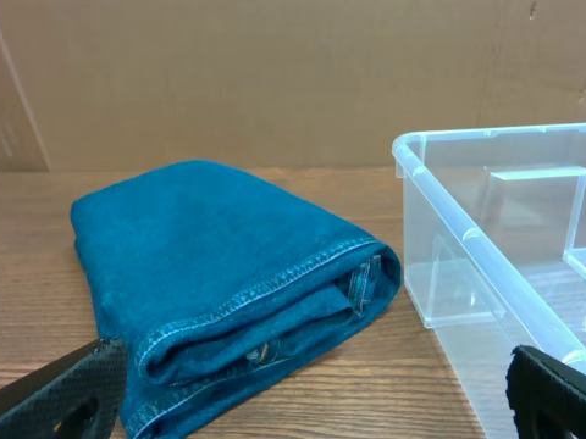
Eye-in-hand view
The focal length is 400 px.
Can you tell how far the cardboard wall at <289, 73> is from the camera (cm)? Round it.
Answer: 56 cm
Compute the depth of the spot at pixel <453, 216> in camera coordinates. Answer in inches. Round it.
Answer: 8 in
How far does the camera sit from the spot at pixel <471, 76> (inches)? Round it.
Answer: 21 in
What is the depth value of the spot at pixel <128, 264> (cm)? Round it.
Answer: 33 cm
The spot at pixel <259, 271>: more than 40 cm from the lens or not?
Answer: No
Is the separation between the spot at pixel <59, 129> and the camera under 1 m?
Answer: Yes
